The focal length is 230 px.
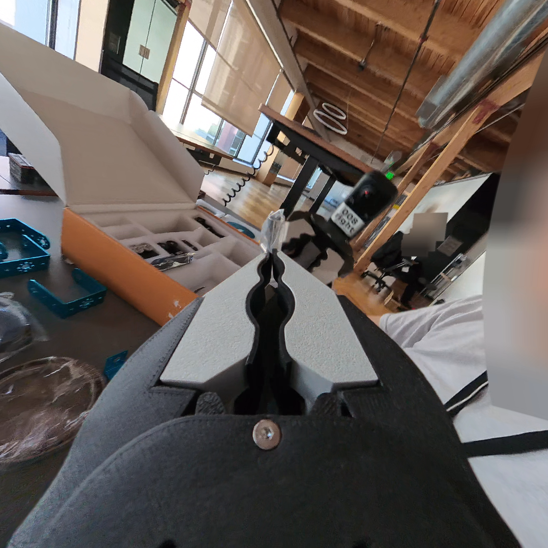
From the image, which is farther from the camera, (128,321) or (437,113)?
(437,113)

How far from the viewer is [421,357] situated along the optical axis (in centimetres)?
30.9

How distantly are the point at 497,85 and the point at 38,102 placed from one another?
436.2cm

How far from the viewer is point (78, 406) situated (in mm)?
222

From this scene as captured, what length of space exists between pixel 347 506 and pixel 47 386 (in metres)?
0.30

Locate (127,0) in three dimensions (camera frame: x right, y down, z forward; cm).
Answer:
(-162.9, -304.0, 256.0)

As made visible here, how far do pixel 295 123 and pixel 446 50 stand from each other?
359.9cm

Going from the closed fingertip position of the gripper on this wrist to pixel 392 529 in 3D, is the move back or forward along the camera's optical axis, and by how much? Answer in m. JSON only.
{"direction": "back", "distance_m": 0.114}

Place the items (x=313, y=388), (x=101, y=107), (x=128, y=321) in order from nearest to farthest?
1. (x=313, y=388)
2. (x=128, y=321)
3. (x=101, y=107)

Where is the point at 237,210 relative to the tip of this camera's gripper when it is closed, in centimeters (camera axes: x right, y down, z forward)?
(-58.8, -101.6, 359.5)

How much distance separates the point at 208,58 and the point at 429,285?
568.2 centimetres

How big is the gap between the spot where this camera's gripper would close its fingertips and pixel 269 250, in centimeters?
1.1

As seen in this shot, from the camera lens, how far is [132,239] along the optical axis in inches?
14.79

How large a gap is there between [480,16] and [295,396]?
473.3 cm

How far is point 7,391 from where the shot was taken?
0.21m

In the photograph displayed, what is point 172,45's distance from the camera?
3196 mm

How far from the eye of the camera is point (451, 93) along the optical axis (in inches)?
118.93

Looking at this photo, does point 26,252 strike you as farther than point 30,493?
Yes

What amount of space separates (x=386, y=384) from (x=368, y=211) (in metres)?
0.26

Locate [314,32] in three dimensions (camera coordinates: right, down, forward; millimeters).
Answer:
(762, -4599, 4371)

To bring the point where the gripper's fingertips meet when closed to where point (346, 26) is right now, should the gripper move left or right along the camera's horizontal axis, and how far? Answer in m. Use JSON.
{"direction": "right", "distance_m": 1.328}

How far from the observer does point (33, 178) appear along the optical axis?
0.48 m

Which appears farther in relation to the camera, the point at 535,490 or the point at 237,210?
the point at 237,210

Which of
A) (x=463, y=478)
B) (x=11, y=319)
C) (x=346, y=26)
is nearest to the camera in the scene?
(x=463, y=478)

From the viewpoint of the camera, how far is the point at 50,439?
19.5cm

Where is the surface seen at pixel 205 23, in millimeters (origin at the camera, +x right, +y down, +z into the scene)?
(-1075, -3910, 3586)

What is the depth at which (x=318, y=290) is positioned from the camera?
9.9cm
